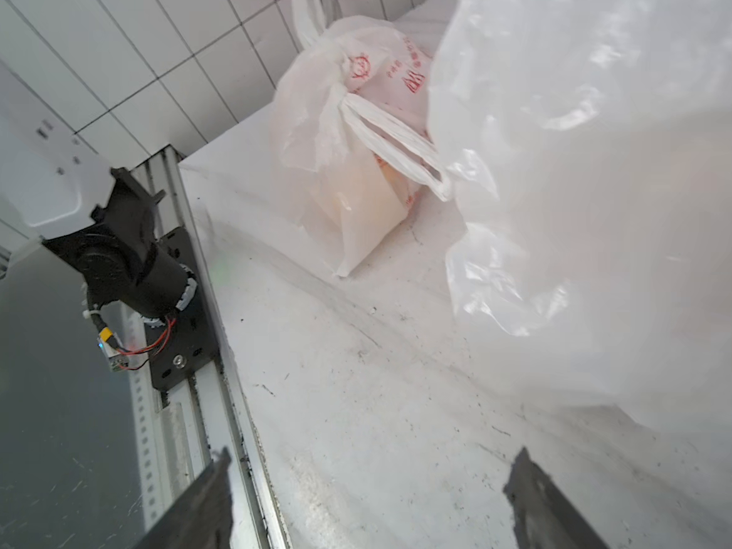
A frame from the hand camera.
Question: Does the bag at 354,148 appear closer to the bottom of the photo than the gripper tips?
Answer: no

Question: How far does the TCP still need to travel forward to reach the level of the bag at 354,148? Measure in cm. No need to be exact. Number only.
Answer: 28

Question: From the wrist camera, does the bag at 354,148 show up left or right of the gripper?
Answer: left

